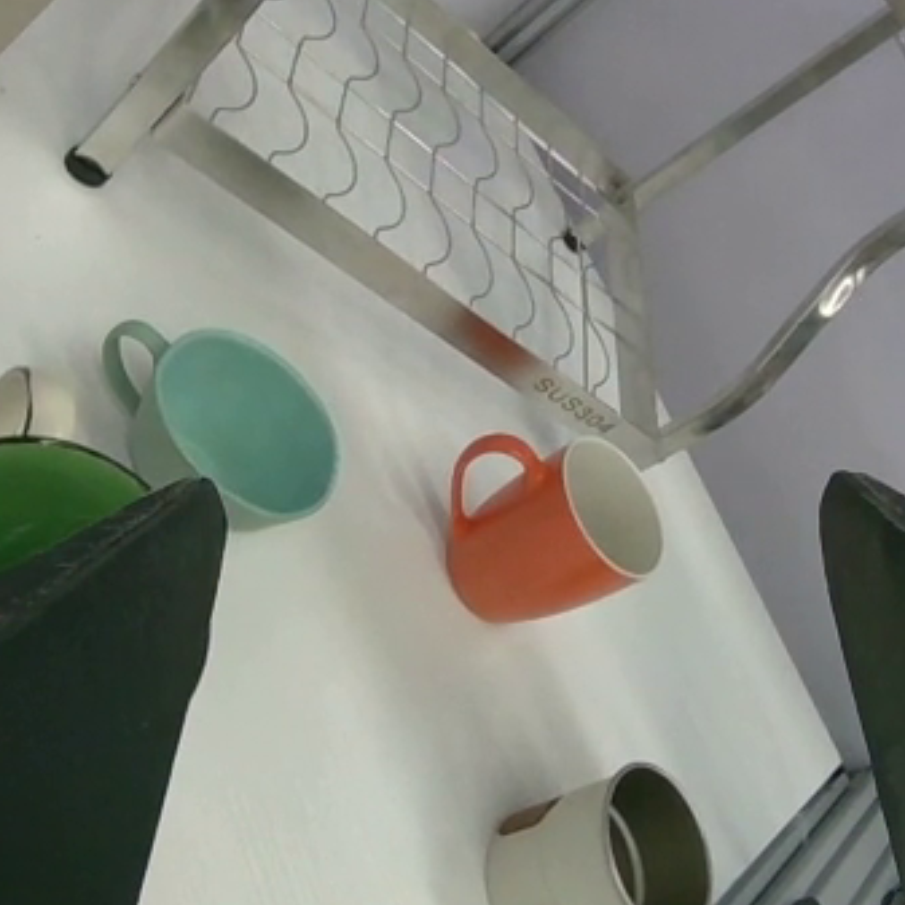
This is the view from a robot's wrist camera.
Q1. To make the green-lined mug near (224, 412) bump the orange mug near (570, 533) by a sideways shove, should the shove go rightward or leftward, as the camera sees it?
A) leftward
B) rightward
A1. B

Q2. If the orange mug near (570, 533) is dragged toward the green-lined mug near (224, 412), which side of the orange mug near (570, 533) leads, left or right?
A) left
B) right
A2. A

